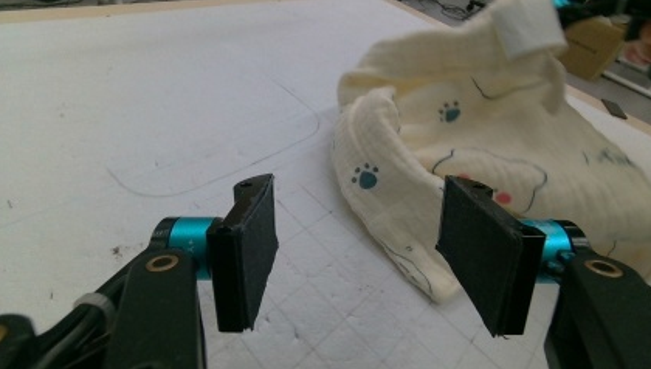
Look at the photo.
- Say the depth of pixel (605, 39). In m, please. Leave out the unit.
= 2.340
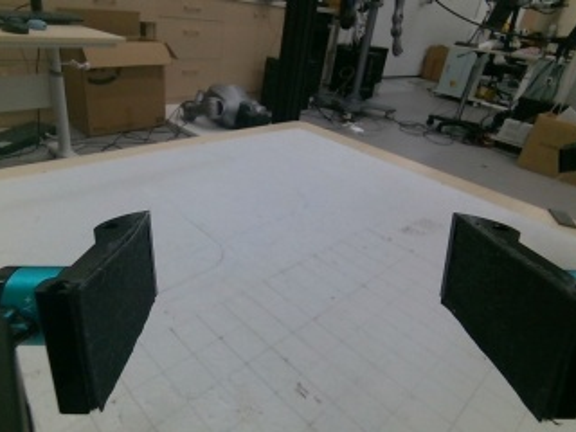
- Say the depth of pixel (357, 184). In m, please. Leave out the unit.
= 0.481
